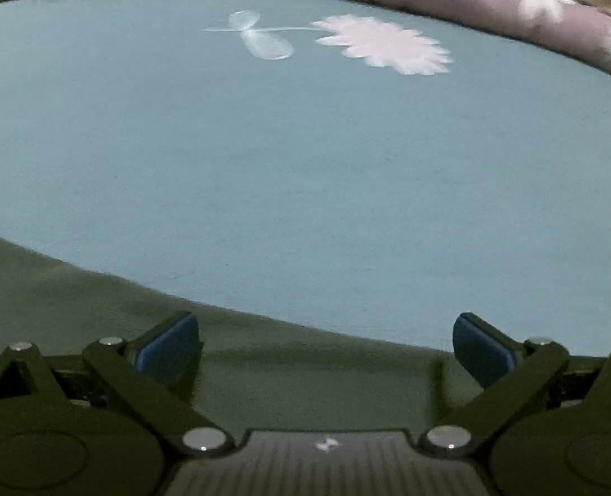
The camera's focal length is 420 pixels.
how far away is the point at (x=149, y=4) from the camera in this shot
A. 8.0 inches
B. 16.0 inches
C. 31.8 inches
B
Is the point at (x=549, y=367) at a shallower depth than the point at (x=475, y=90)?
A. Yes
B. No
A
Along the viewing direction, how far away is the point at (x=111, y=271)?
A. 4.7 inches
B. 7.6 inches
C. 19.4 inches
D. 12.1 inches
B
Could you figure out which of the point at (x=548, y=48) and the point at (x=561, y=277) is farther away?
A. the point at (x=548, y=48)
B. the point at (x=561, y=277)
A
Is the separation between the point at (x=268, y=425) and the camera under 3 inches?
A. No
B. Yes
A
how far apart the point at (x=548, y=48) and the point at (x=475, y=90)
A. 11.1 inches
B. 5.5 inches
A
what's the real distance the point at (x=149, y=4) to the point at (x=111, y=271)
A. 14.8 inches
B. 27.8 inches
A
